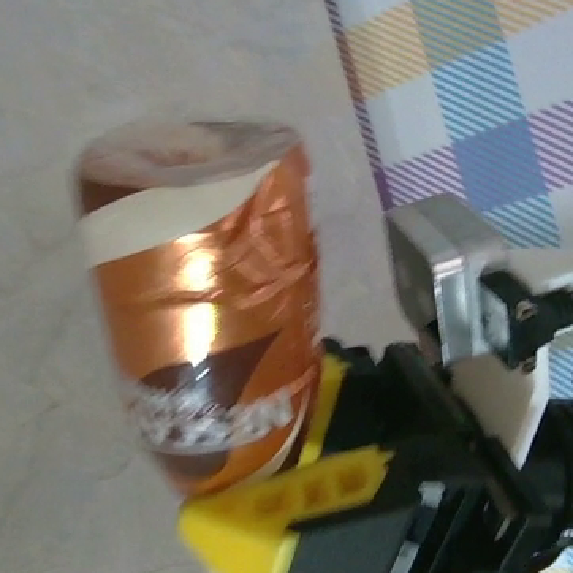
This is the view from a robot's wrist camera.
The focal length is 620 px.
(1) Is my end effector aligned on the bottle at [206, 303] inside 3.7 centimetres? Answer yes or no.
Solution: Yes.
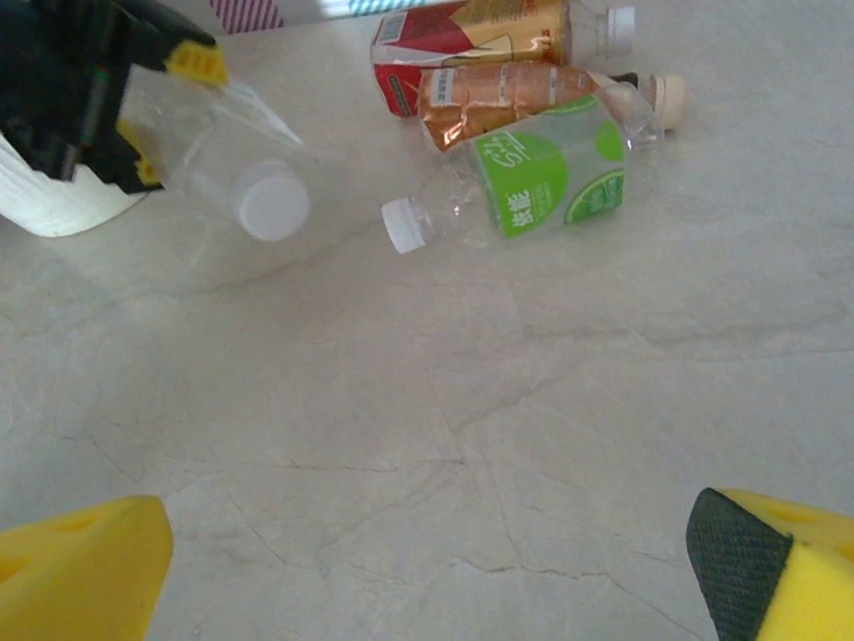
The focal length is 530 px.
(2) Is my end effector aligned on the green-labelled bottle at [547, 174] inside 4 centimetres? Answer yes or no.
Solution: No.
